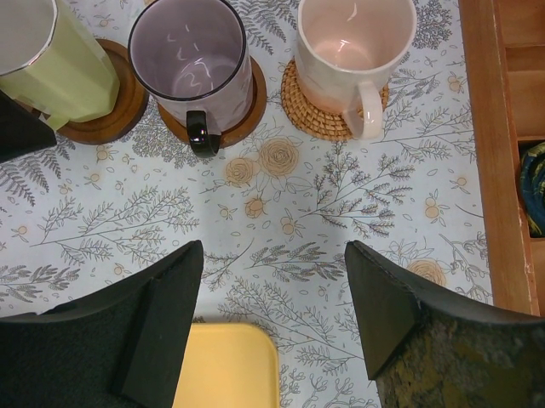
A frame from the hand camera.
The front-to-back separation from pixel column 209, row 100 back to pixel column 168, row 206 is 8.4 centimeters.
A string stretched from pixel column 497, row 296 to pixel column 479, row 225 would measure 6.6 centimeters.
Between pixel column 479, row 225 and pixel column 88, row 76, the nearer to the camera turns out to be pixel column 88, row 76.
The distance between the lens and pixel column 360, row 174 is 32.5 centimeters.
